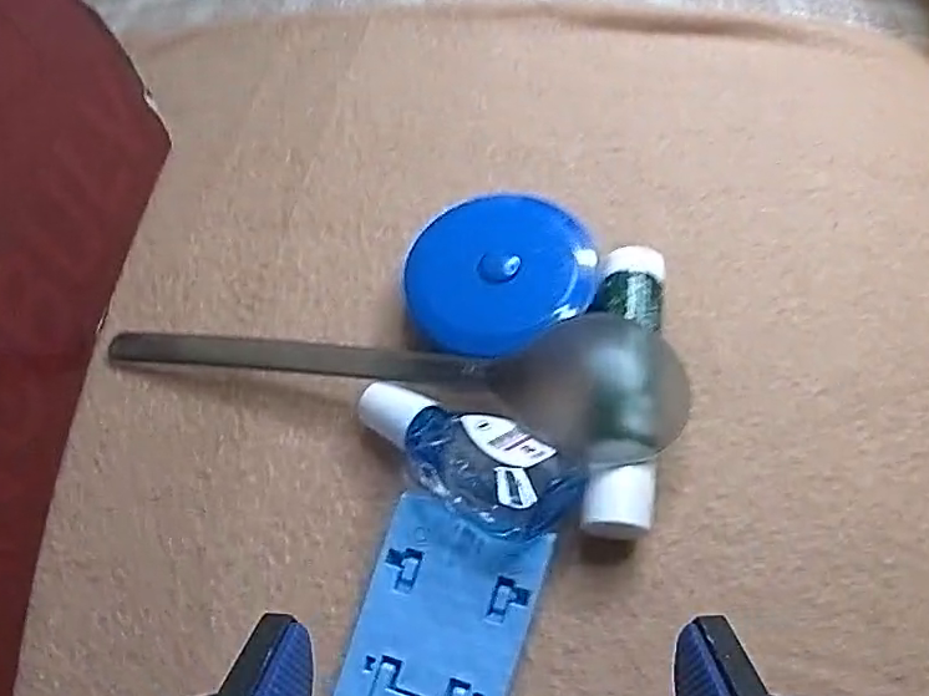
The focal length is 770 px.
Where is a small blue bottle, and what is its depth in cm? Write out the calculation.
Location: (503, 479)
Edges: (439, 497), (490, 415)
Size in the image = √((490 − 439)² + (497 − 415)²) = 97 px
Real size ≈ 2.1 cm
Depth = focal length × real size ÷ size in the image = 770 × 2.1 ÷ 97 = 16.7 cm
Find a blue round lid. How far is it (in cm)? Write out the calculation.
Location: (503, 265)
Edges: (413, 319), (581, 222)
Size in the image = √((581 − 413)² + (319 − 222)²) = 194 px
Real size ≈ 4.9 cm
Depth = focal length × real size ÷ size in the image = 770 × 4.9 ÷ 194 = 19.4 cm
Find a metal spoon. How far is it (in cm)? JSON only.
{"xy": [600, 384], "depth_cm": 16.9}
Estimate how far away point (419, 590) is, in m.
0.166
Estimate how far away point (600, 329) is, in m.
0.173
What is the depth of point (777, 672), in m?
0.155
